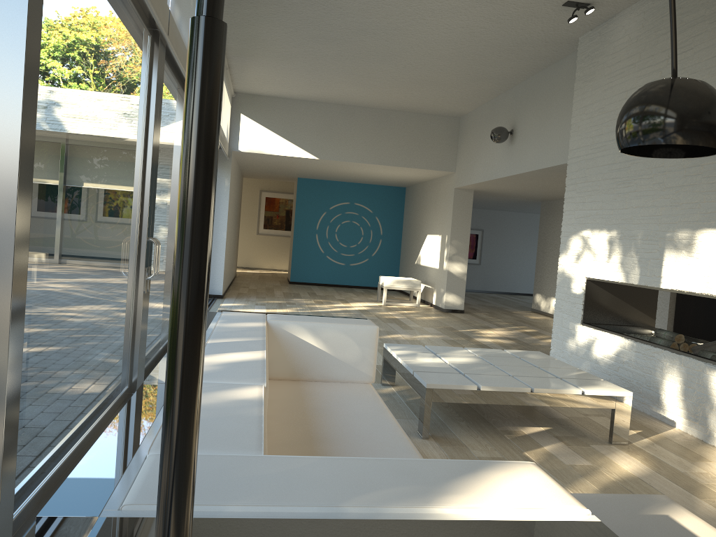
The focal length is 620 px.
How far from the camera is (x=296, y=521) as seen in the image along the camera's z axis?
0.92 metres

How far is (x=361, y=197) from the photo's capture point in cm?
1293

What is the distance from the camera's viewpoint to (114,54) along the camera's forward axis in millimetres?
2616

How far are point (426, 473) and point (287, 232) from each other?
15603 mm

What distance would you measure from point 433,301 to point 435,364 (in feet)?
21.5

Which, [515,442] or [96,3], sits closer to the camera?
[96,3]

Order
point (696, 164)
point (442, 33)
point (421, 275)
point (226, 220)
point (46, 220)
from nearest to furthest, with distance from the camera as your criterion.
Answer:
point (46, 220), point (696, 164), point (442, 33), point (226, 220), point (421, 275)

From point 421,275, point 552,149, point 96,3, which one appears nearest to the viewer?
point 96,3

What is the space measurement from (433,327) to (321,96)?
3702mm

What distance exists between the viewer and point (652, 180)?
4.43m

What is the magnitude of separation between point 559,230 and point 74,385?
9029 millimetres

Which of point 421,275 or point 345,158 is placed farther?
point 421,275

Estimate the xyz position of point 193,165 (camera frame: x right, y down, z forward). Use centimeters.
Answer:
(-11, -6, 41)

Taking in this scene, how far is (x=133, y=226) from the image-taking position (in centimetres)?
324

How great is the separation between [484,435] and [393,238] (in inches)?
381

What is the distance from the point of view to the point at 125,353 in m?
3.28

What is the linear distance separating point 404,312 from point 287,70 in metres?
3.84

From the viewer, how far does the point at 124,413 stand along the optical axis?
53.5 inches

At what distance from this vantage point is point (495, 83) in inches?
295

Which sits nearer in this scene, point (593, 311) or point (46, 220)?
point (46, 220)

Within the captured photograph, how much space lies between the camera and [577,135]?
5589mm

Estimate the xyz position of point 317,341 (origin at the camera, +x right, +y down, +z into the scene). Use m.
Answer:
(-0.19, 0.38, 2.92)

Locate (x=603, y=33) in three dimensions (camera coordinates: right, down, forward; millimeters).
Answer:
(2081, -1924, 5249)
